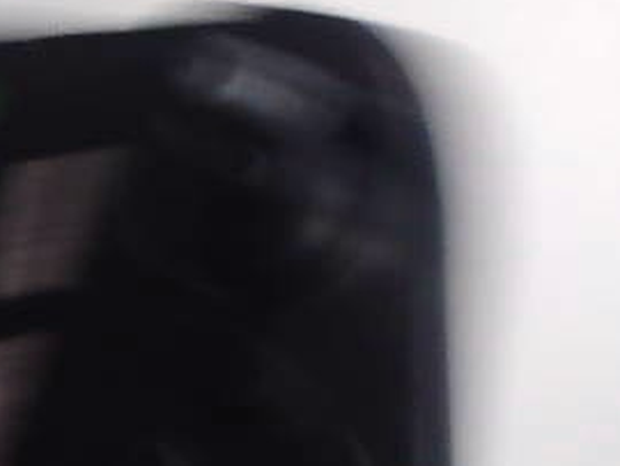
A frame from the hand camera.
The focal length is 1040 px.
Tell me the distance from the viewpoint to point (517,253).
144 millimeters.
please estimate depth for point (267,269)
142 millimeters.
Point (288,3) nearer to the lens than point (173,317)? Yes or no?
No.
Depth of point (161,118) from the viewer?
153 millimeters.
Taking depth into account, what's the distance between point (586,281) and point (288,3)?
69 millimeters.
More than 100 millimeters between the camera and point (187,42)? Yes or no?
Yes.
